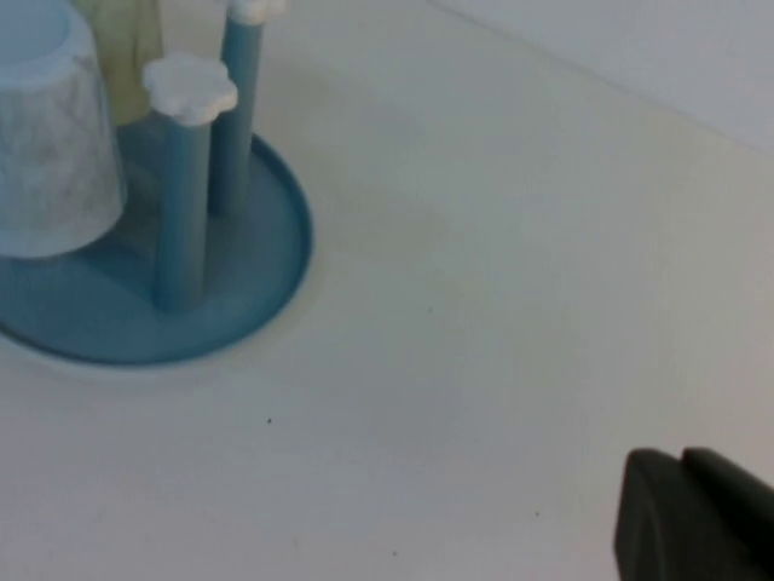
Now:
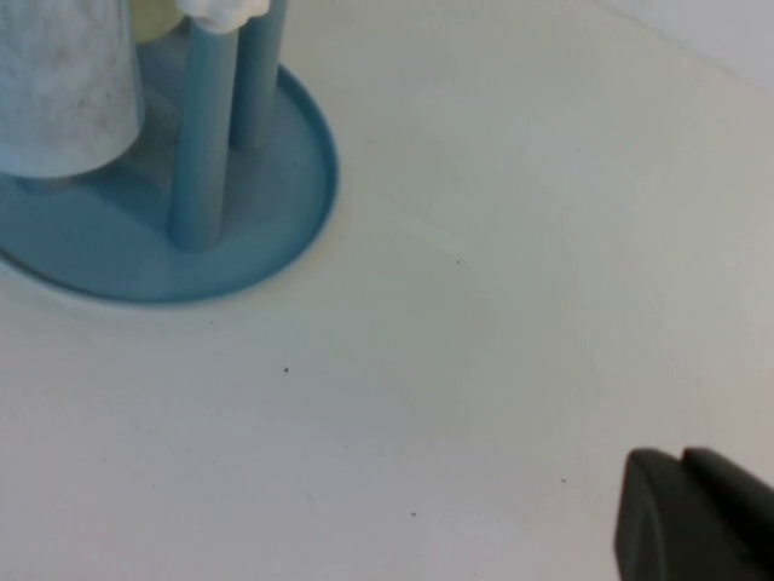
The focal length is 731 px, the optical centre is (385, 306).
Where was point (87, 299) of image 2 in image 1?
[80, 365]
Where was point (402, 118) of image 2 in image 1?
[372, 176]
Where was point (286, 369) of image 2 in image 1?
[269, 420]
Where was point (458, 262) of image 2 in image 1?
[429, 309]
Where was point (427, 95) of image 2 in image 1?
[395, 153]
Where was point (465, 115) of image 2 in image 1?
[431, 170]
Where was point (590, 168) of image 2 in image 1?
[552, 213]
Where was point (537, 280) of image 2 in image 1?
[505, 322]
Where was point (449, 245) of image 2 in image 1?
[420, 293]
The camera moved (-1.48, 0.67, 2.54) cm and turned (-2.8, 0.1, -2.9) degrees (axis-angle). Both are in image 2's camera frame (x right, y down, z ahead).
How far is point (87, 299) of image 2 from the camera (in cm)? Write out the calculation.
Match in image 1: (80, 365)
Lens distortion: small
With the camera's turn undone = (80, 365) rotated by (2.8, -0.1, 2.9) degrees = (77, 314)
Disparity in y = 314 − 299 = 15 px
Pixels from centre = 314 − 306 = 8 px
Depth = (focal length × move down − pixels from centre × move ahead) ÷ disparity = (731 × 0.67 − 8 × 2.54) ÷ 15 = (489.77 − 20.32) ÷ 15 = 469.45 ÷ 15 = 31.3 cm
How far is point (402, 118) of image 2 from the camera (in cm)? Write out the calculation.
Match in image 1: (372, 176)
Lens distortion: small
With the camera's turn undone = (372, 176) rotated by (2.8, -0.1, 2.9) degrees = (378, 138)
Disparity in x = 378 − 402 = -24 px
Pixels from centre = 378 − 385 = -7 px
Depth = (focal length × move right − pixels from centre × move ahead) ÷ disparity = (731 × (-1.48) − (-7) × 2.54) ÷ (-24) = (-1081.88 − (-17.78)) ÷ (-24) = -1064.1 ÷ (-24) = 44.3 cm
